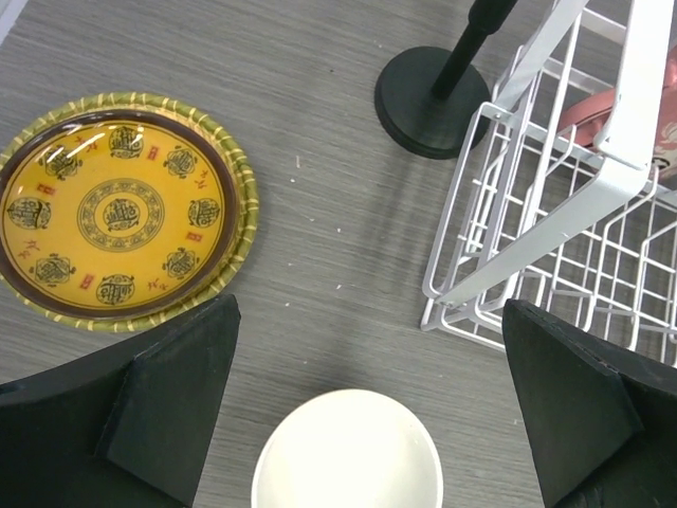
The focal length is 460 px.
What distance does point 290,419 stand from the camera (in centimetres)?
27.6

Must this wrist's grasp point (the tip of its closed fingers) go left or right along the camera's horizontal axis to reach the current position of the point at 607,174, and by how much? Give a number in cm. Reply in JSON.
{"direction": "right", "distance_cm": 6.8}

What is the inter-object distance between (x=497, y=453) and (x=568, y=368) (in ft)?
0.955

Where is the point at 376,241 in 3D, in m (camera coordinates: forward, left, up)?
(0.377, -0.032, 0.010)

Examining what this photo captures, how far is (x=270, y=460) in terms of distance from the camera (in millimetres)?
275

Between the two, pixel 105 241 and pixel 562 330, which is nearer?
pixel 562 330

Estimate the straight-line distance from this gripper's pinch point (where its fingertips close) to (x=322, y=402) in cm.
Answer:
15.5

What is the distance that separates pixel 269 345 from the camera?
1.130 feet

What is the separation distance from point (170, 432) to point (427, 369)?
27.7 centimetres

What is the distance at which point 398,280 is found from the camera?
1.215 ft

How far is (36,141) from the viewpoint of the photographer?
327 mm

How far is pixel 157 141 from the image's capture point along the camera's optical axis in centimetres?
34.5

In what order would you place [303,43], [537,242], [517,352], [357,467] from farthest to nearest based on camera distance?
[303,43] > [357,467] > [537,242] > [517,352]

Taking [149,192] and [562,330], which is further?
[149,192]

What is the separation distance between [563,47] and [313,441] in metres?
0.453

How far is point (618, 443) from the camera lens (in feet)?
0.250

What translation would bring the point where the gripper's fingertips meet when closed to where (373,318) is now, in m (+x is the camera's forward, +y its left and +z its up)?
(0.211, -0.019, -0.032)

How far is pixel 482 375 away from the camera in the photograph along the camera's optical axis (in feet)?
1.180

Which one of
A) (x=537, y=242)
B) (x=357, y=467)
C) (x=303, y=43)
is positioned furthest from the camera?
(x=303, y=43)

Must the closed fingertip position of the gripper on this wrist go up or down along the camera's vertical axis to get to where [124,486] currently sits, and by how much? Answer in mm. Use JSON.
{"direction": "down", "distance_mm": 24}

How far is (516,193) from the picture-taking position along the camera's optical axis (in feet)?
1.301

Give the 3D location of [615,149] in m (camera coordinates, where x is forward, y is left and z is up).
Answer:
(0.122, -0.078, 0.029)

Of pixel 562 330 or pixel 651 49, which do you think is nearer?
pixel 562 330

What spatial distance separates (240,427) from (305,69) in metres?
0.300

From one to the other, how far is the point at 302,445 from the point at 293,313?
9.5cm

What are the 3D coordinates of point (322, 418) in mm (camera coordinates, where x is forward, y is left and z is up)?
(298, 10, -107)

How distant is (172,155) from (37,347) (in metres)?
0.160
